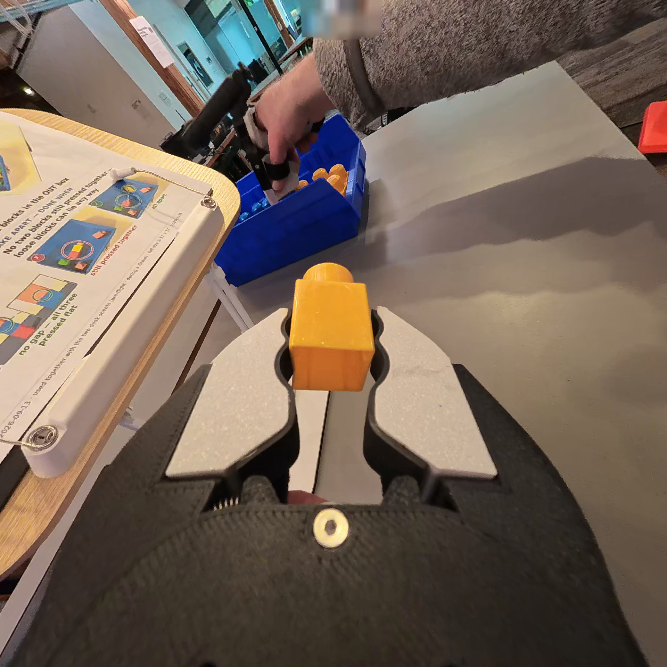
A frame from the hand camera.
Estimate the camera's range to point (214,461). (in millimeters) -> around 63mm
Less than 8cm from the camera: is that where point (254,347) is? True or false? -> false
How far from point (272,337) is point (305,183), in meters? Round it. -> around 0.47m
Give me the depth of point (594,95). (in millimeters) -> around 1470mm
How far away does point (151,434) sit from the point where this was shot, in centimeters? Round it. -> around 7cm
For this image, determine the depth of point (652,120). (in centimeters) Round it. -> around 111cm
